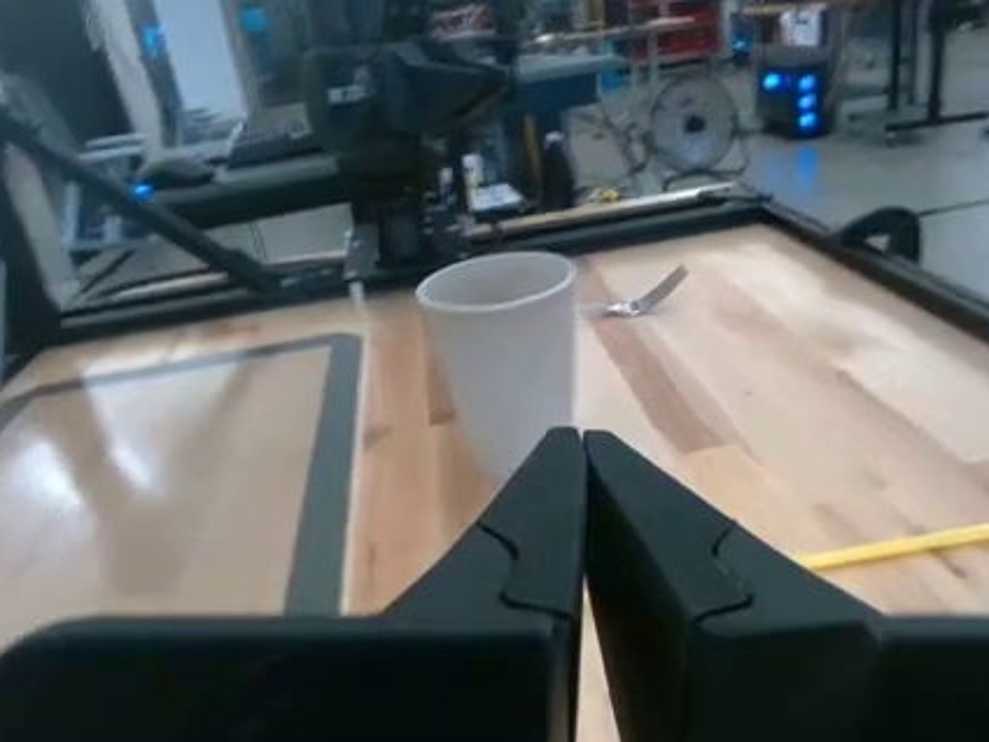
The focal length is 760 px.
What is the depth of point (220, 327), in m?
0.71
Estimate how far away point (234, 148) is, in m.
1.18
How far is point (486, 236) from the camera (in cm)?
80.3
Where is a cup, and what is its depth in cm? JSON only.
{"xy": [497, 358], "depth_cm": 37.4}
